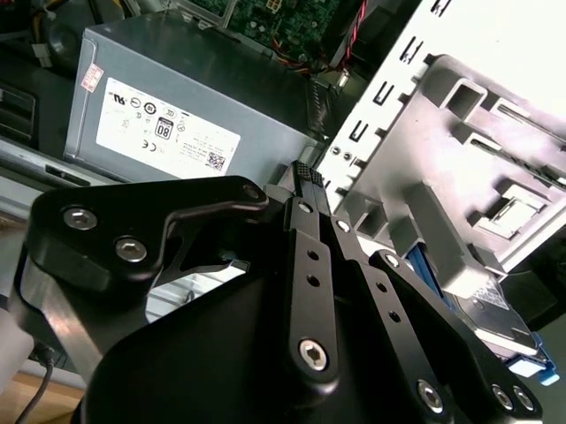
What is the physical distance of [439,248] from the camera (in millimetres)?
309

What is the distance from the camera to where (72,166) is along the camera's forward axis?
0.686ft

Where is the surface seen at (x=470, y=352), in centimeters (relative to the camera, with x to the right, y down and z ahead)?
(4.7, 3.6, 8.6)

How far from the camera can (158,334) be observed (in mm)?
62

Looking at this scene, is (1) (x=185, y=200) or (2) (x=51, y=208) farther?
(1) (x=185, y=200)

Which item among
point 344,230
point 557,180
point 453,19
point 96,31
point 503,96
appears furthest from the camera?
point 557,180

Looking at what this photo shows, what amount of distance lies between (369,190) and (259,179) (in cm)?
20.9

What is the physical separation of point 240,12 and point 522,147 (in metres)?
0.307

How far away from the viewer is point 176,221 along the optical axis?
0.087 meters

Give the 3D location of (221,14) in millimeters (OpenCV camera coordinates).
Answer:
(-50, -161, 286)

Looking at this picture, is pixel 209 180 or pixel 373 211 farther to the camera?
pixel 373 211

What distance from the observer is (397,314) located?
0.284ft

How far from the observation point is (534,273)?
1549mm

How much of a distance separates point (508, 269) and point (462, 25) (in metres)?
0.318

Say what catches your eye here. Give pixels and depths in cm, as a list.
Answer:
- disk [491,309]: 33.5 cm

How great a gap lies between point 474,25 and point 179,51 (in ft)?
0.836

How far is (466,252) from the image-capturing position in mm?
288

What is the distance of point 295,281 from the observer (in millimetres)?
80
